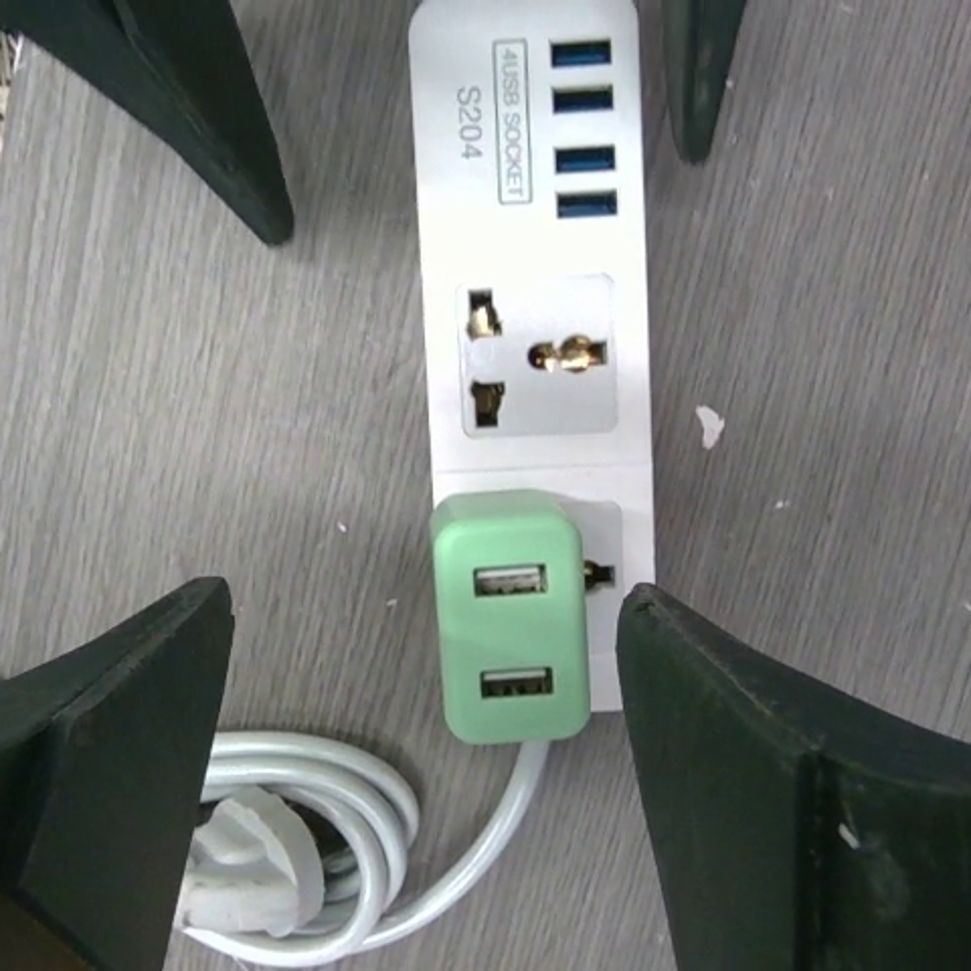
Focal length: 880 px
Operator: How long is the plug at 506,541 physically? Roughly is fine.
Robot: 51 millimetres
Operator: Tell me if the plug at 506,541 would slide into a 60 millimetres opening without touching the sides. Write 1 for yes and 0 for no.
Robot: 1
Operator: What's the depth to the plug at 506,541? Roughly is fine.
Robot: 171 millimetres
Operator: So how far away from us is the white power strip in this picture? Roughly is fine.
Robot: 183 millimetres
